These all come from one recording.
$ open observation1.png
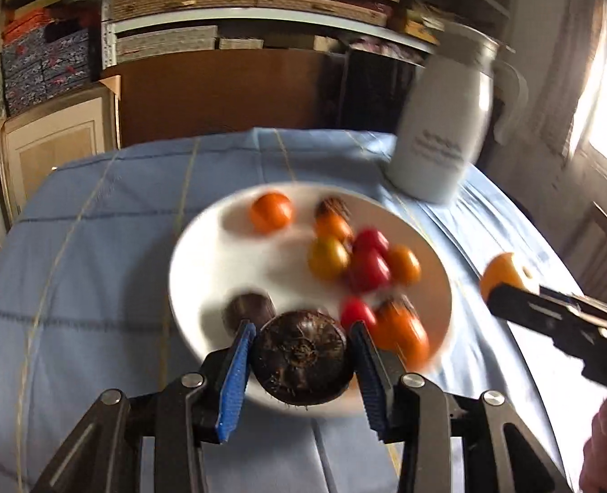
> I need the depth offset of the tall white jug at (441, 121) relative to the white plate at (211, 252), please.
8.3cm
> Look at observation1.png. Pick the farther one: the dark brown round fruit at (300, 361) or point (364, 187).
point (364, 187)
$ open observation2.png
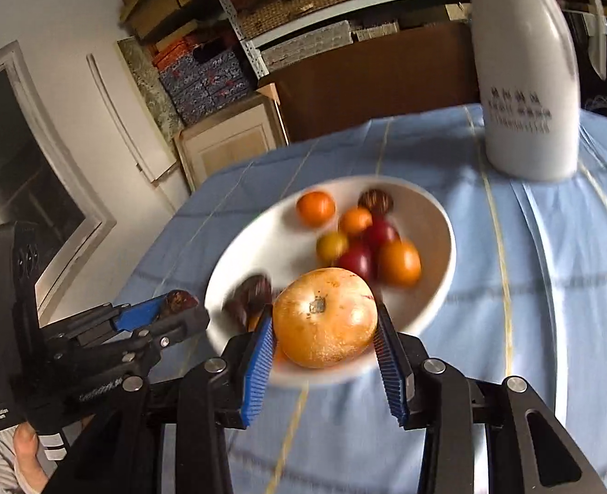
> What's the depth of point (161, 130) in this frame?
133.7cm
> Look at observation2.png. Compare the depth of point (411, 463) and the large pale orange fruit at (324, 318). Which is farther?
point (411, 463)
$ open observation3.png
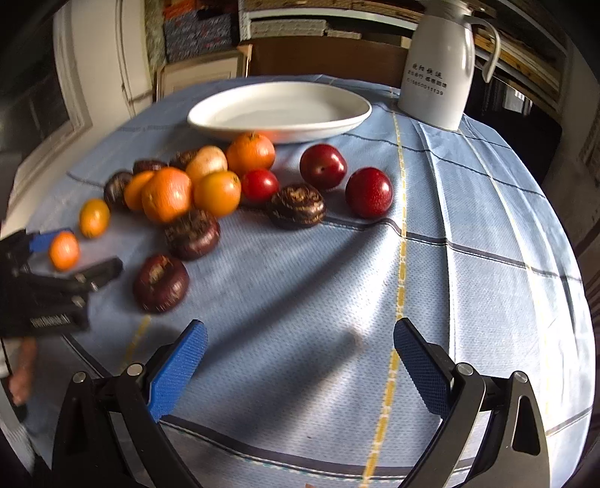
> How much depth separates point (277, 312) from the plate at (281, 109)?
18.7cm
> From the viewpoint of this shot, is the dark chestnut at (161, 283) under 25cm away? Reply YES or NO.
YES
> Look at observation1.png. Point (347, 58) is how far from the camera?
87.9cm
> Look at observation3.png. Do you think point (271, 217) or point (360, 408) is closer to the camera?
point (360, 408)
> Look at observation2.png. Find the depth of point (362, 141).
49.6cm
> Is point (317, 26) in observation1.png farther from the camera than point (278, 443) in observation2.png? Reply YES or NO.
YES
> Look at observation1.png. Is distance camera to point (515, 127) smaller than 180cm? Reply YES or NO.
YES
